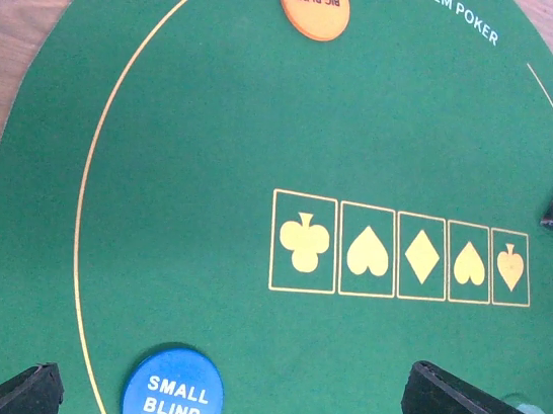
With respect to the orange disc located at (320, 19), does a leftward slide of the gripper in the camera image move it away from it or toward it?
away from it
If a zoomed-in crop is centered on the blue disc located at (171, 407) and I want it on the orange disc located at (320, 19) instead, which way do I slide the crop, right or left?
right
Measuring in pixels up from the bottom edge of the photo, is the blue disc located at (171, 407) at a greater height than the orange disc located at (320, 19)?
no
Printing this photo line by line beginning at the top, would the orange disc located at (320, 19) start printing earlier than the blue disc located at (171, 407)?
yes
